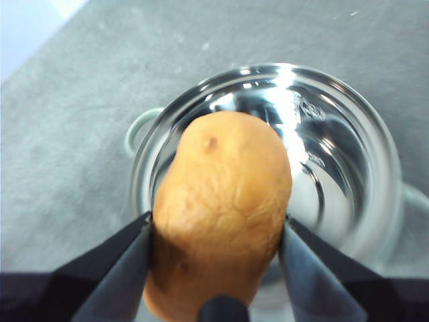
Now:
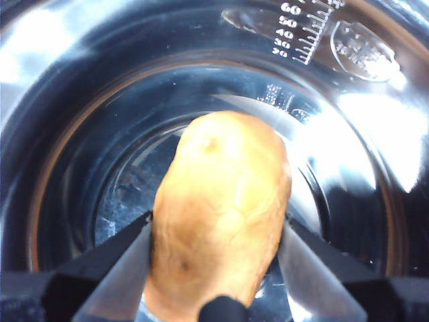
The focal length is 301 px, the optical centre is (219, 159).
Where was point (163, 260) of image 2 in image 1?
moved
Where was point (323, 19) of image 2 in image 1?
[294, 102]
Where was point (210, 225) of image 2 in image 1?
moved
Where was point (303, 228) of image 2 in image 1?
on the gripper
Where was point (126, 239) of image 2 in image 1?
on the gripper
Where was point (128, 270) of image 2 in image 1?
on the gripper
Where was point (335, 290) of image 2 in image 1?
on the gripper
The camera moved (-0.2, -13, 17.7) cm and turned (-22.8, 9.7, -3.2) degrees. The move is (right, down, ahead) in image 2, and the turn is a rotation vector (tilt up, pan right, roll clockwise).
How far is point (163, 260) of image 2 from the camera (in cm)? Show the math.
Same point in image 1: it moved, so can't triangulate
Estimated depth: about 10.7 cm
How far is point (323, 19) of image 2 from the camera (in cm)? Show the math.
Same point in image 1: (294, 102)
Lens distortion: small
With the camera's turn undone = (294, 102) rotated by (22.8, -9.7, 3.2) degrees = (256, -32)
Parallax in x = 256 - 323 = -67 px
Pixels from centre = 256 - 219 = 37 px
Depth = (focal length * move right - pixels from centre * move ahead) / parallax = (301 * (-0.2) - 37 * 17.7) / (-67) = (-60.2 - 654.9) / (-67) = -715.1 / (-67) = 10.7 cm
